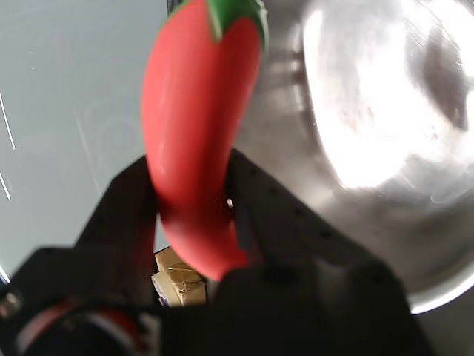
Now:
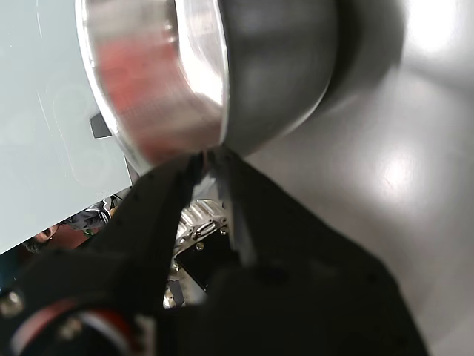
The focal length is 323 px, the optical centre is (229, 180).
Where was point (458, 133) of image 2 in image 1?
out of view
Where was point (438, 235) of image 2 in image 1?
out of view
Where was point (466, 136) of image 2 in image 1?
out of view
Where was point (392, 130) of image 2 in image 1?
out of view
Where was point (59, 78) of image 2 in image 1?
[135, 120]
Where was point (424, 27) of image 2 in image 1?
out of view
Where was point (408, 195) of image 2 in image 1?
out of view
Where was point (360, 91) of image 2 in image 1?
out of view
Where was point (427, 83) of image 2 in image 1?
out of view
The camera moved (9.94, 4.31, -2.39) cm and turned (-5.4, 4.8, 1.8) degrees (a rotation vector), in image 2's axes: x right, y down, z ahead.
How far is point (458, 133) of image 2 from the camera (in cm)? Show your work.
In image 1: out of view, so can't triangulate
Depth ≈ 13.1 cm
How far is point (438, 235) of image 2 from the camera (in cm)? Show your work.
In image 1: out of view, so can't triangulate
Depth ≈ 16.0 cm
